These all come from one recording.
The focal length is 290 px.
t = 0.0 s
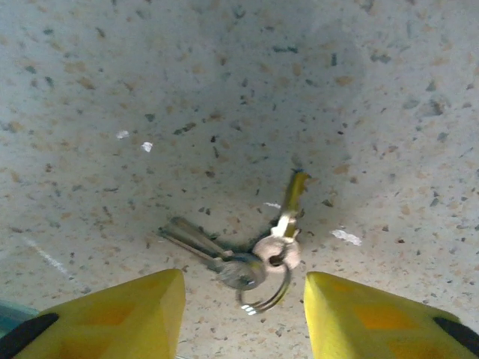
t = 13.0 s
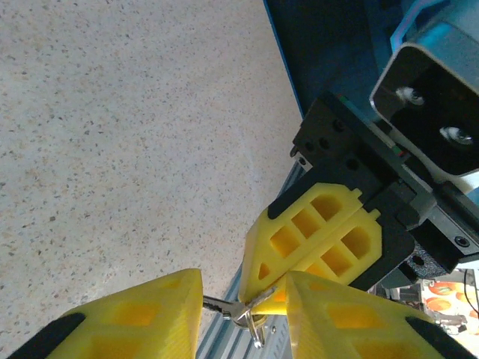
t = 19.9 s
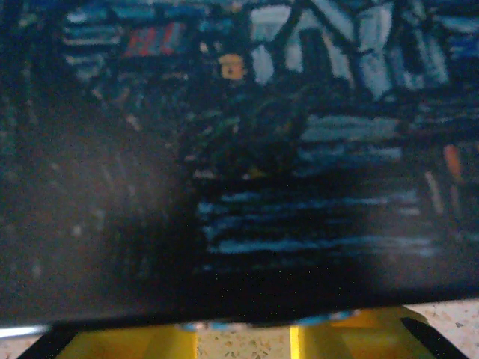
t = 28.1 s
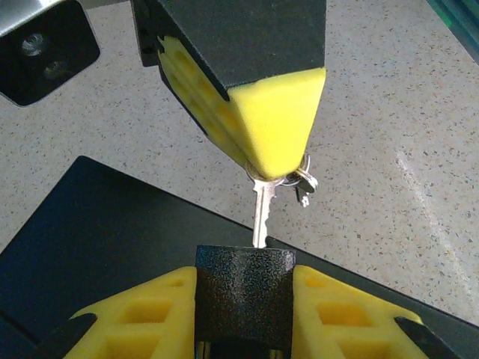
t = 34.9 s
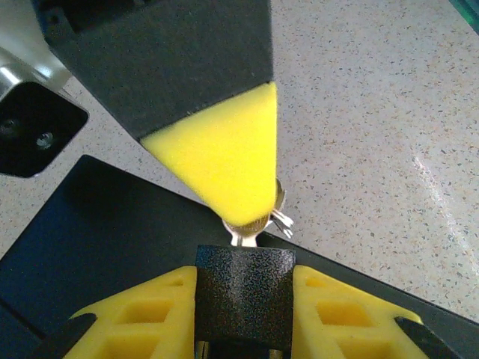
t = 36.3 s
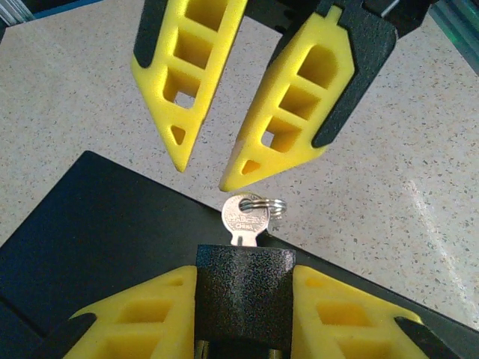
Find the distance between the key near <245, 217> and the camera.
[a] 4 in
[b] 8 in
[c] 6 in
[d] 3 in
a
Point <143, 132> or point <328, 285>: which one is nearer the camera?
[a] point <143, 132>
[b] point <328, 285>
b
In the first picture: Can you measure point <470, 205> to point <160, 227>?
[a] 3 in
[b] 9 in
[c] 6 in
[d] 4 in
d
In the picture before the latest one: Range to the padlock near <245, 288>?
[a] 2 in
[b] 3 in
b
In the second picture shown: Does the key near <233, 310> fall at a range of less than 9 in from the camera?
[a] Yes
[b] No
a
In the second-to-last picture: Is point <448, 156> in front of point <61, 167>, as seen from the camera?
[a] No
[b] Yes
b
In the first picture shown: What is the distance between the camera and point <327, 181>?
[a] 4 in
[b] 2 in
a
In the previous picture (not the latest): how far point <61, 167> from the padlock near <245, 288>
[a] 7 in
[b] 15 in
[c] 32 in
b
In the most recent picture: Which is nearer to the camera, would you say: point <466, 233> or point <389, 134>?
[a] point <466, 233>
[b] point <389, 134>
a
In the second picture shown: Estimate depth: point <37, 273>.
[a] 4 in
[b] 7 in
b
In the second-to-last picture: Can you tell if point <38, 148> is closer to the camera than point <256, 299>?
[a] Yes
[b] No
b
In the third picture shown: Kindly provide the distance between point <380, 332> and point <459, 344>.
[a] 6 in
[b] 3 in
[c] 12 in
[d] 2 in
b
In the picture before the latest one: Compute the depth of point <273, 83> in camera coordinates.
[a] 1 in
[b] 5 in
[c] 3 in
c
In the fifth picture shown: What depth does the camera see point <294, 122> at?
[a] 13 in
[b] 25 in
a
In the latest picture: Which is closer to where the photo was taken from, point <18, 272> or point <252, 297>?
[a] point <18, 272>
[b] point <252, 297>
b
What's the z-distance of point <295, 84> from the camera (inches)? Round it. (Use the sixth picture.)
3 in
